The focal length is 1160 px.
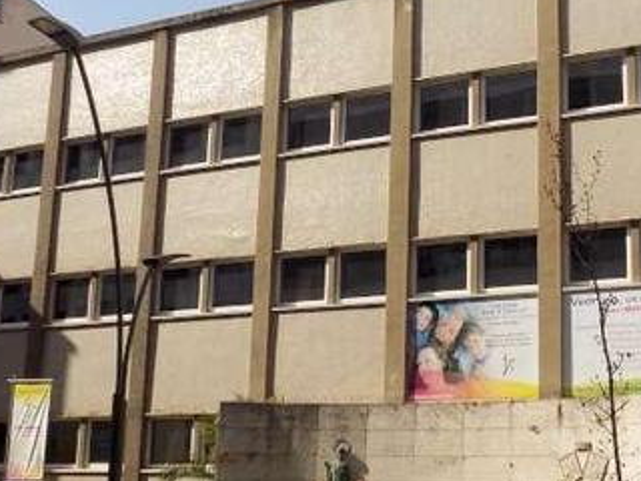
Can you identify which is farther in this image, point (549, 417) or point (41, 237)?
point (41, 237)

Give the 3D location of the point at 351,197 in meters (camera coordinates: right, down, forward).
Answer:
(0.75, -1.01, 27.12)

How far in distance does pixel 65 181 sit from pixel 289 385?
31.4 feet

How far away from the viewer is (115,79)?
32.3m

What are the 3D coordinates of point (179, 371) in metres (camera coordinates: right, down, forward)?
(-3.43, 3.22, 28.67)

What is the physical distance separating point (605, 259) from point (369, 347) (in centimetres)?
570

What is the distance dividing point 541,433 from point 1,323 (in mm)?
17101

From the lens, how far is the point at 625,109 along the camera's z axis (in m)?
23.9

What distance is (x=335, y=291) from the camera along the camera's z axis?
26910 millimetres

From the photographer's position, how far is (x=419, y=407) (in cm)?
2231

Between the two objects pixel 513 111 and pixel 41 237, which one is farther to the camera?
pixel 41 237

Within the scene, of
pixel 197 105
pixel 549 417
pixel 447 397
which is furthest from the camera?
pixel 197 105

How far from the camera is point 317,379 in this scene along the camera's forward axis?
86.8 feet

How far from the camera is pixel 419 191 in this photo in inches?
1030

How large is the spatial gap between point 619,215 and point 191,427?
37.9ft

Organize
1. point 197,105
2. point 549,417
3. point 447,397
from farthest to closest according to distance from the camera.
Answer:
point 197,105 → point 447,397 → point 549,417

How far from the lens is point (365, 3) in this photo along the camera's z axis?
28.2 metres

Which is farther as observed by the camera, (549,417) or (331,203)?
(331,203)

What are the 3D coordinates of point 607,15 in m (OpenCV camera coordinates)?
(6.20, -4.86, 24.61)

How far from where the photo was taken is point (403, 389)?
25029mm

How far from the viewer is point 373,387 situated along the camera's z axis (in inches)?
1009

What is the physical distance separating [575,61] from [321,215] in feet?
22.8

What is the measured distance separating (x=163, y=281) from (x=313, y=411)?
8138mm
